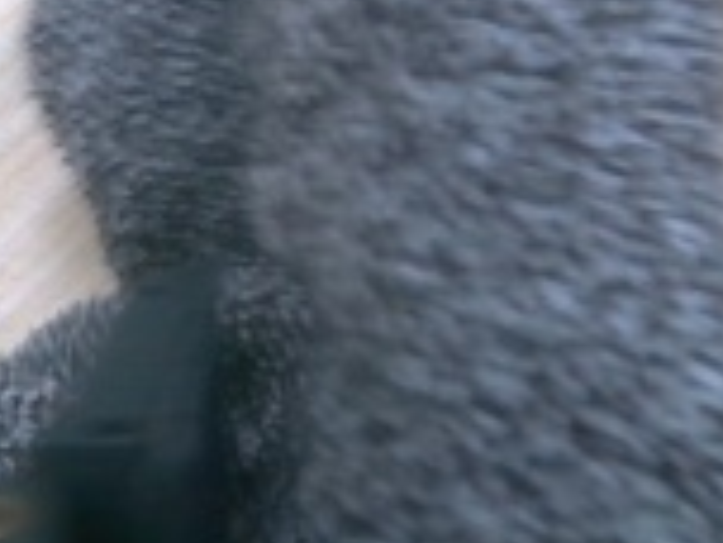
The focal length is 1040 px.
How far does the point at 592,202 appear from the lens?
84mm

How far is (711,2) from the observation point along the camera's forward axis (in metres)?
0.094

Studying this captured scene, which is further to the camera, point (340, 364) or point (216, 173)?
point (216, 173)

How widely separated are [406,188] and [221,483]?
0.097 feet

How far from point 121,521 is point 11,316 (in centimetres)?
7.2

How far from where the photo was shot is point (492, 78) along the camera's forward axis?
91 mm

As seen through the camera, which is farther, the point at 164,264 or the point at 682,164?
the point at 164,264

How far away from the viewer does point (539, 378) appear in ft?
0.257

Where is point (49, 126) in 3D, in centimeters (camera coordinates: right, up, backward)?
(-4.6, 2.1, -15.1)

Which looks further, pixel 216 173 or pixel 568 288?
pixel 216 173

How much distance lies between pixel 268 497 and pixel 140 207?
2.12 inches

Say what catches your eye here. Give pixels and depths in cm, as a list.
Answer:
- sock (468,183): 8.7 cm

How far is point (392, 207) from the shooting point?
89 mm

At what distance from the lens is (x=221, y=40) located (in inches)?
5.26

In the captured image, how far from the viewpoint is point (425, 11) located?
9.6 cm

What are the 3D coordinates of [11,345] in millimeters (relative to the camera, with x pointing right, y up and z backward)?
(-47, -10, -137)

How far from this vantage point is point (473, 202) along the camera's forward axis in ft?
0.283

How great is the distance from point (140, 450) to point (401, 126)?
3.7 cm
